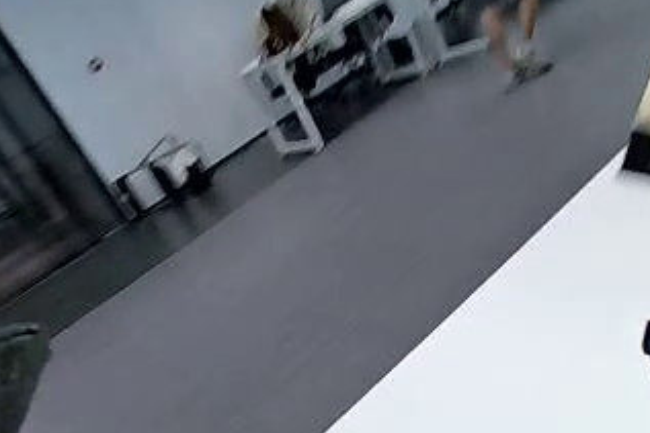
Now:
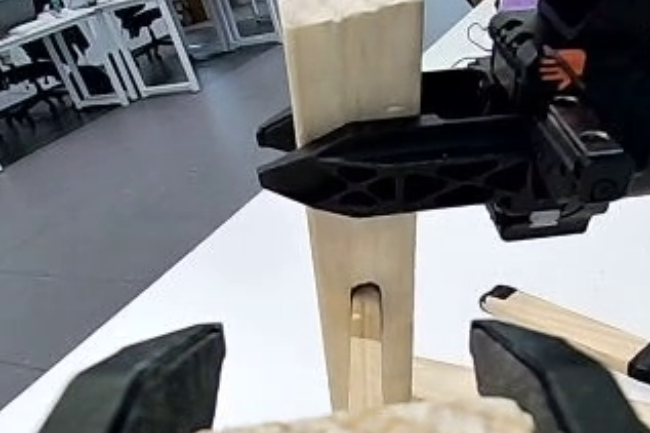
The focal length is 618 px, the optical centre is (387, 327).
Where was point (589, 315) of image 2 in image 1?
out of view
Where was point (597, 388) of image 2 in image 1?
on the gripper
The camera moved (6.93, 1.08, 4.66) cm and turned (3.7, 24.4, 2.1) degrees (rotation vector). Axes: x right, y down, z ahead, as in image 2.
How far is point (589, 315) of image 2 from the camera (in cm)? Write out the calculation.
Match in image 1: out of view, so can't triangulate
Estimated depth ≈ 40.7 cm
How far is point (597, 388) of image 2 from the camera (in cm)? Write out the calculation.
Match in image 1: it moves with the camera, so can't triangulate
Estimated depth ≈ 7.1 cm
